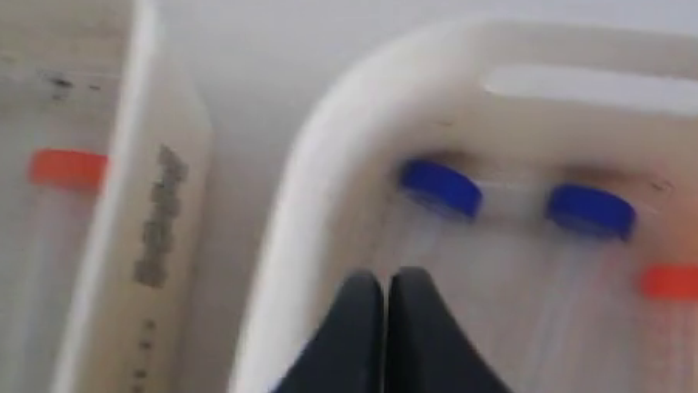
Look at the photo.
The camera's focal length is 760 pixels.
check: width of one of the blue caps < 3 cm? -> yes
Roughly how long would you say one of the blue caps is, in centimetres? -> 3.5
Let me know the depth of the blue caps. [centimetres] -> 30.0
